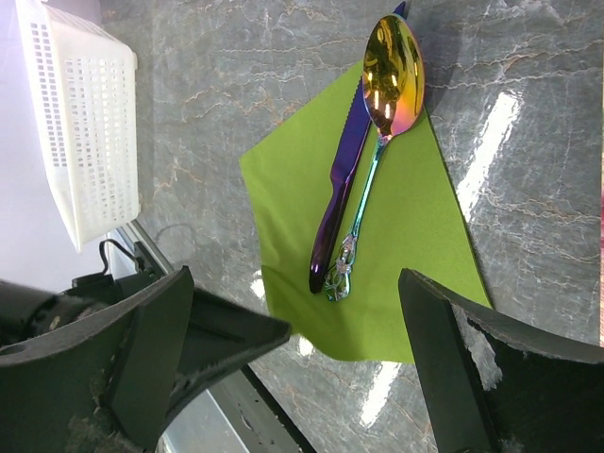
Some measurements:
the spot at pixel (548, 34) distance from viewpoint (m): 0.161
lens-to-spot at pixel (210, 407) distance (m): 0.574
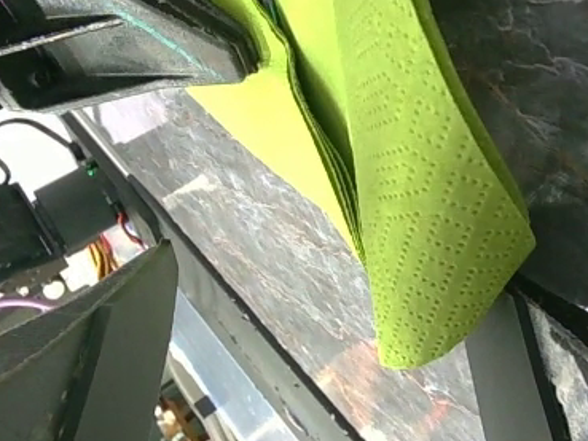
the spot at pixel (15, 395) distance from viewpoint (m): 0.074
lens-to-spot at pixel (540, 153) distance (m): 0.112
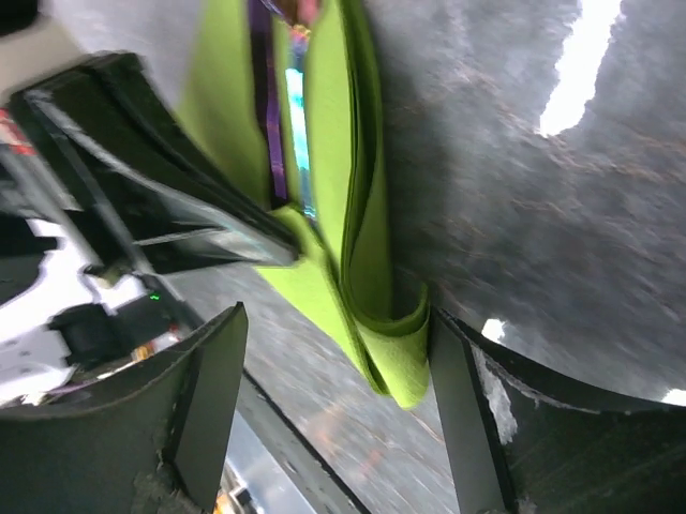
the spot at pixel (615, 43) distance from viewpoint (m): 0.083
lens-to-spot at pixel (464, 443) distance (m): 0.105
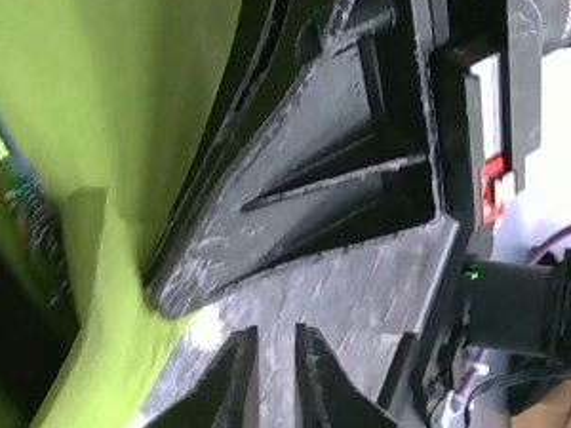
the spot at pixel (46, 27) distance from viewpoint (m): 0.165
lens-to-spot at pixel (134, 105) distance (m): 0.195
